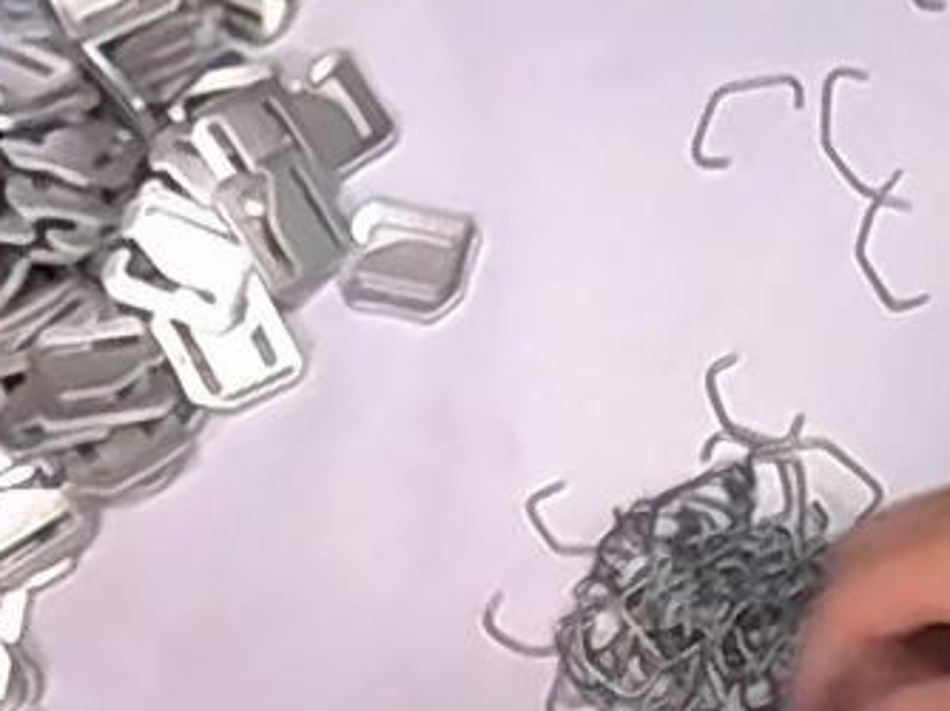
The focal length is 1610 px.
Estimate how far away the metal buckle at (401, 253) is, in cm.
49.4
